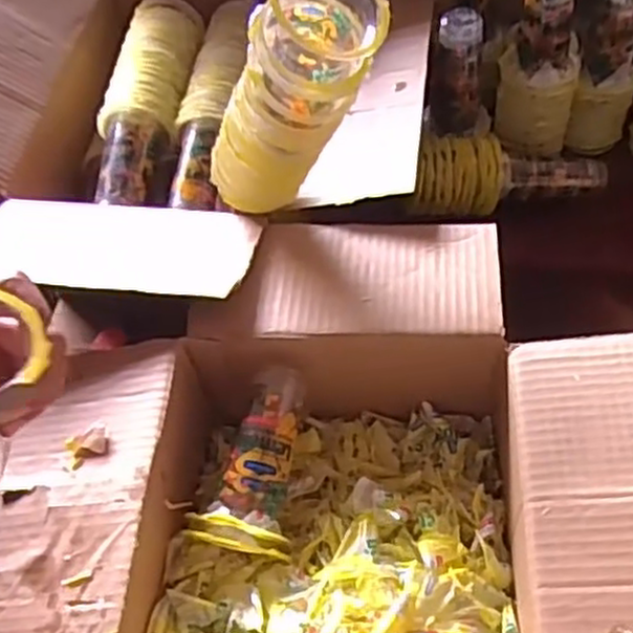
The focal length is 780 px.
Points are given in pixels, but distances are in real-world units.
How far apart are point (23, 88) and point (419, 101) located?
0.374 m

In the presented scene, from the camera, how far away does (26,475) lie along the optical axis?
1.763ft

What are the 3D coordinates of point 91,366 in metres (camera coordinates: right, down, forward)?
(-0.168, 0.038, 0.590)

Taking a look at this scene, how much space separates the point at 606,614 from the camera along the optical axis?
421mm

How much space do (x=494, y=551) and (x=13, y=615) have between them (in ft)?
1.029

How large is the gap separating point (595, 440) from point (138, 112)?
52.3 cm

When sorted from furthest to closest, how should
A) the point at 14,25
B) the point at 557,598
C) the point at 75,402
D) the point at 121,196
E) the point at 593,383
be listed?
1. the point at 14,25
2. the point at 121,196
3. the point at 75,402
4. the point at 593,383
5. the point at 557,598

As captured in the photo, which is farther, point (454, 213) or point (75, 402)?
point (454, 213)

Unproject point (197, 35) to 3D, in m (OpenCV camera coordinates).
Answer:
(-0.122, -0.289, 0.821)

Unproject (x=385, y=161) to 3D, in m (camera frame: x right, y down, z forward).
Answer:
(0.057, -0.128, 0.651)

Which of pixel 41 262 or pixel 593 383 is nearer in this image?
pixel 593 383

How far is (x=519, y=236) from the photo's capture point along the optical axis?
0.798m

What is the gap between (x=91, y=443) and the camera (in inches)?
20.92

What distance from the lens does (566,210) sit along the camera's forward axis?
0.817 m

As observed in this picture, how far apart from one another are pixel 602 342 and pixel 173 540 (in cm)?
32.6

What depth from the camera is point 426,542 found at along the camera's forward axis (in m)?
0.513

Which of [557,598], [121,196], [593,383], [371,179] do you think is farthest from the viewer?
[121,196]

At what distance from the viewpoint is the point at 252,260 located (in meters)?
0.602

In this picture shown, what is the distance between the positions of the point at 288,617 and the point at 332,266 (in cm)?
25.8

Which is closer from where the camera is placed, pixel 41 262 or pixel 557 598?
pixel 557 598

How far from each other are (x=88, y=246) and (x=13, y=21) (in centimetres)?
30.2

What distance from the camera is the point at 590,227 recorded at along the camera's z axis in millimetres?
795

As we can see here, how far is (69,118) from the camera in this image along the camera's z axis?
79.4 centimetres
